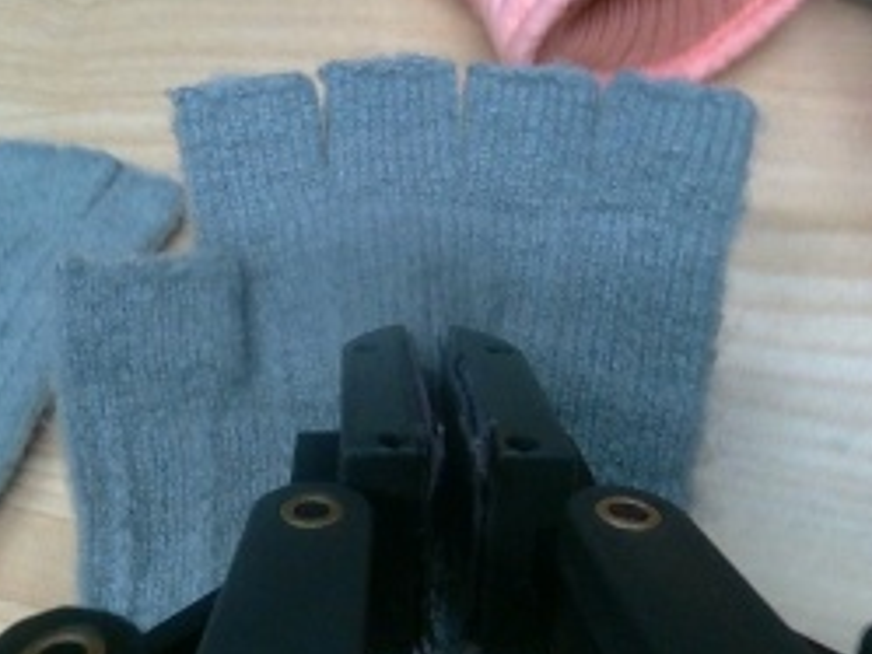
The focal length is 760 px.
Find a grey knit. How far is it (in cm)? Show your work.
Location: (513, 208)
Edges: (59, 364), (720, 287)
Span in pixels = sqrt((720 - 59)**2 + (364 - 287)**2) = 665 px
Real span ~ 9.8 cm
Depth = focal length * real span / span in pixels = 760 * 9.8 / 665 = 11.2 cm
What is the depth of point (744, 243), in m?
0.17
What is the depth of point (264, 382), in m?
0.11
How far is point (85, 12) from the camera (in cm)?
26.0
